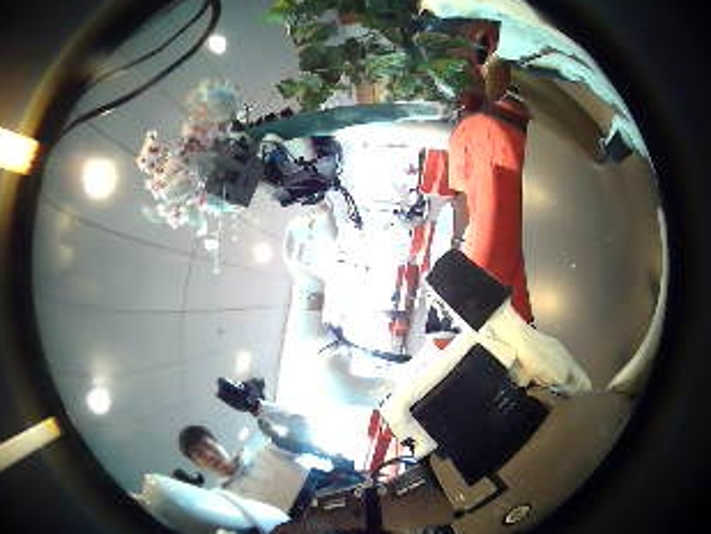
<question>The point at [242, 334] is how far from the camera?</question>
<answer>That's 2.032 meters.</answer>
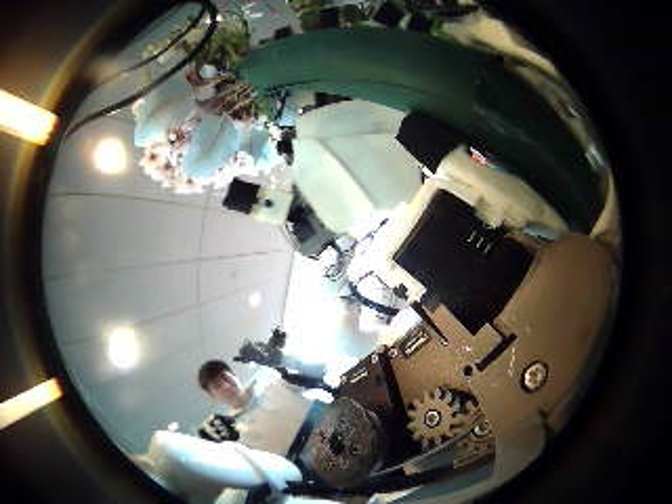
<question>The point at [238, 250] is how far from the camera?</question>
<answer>That's 1.913 meters.</answer>
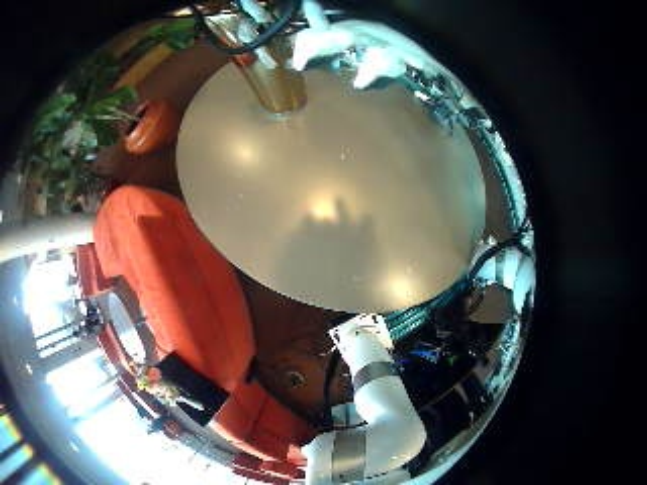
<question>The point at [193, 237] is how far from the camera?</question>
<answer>That's 0.924 meters.</answer>
